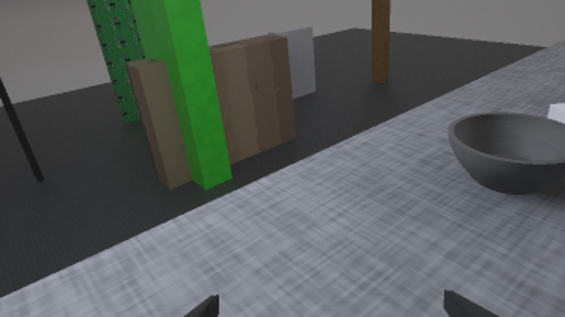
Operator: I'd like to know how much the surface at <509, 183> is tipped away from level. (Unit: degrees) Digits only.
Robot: 55
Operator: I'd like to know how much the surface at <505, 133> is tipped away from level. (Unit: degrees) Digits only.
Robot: 61
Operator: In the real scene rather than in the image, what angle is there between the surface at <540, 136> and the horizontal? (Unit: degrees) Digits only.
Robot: 64
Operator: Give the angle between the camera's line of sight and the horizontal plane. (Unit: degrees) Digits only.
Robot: 27
